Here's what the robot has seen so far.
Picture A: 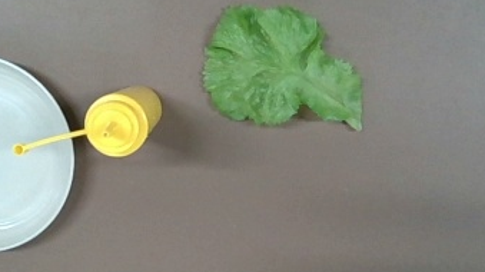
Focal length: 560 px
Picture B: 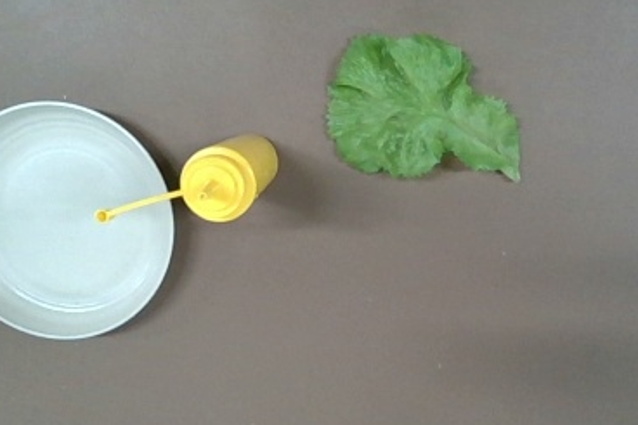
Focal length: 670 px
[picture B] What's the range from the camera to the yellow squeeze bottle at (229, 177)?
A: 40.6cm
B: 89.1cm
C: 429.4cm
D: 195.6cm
A

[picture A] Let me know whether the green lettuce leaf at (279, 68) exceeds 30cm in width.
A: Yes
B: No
B

